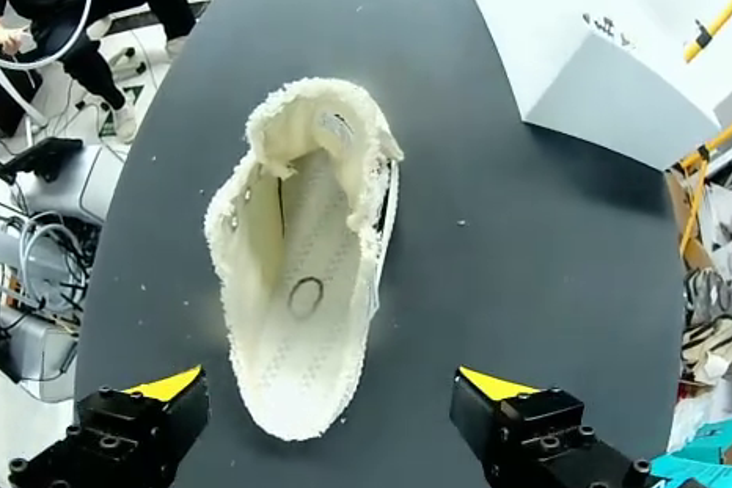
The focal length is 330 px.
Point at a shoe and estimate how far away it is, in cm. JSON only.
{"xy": [302, 217], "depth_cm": 24.6}
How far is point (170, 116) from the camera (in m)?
0.28
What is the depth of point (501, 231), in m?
0.26
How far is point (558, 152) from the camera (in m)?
0.28
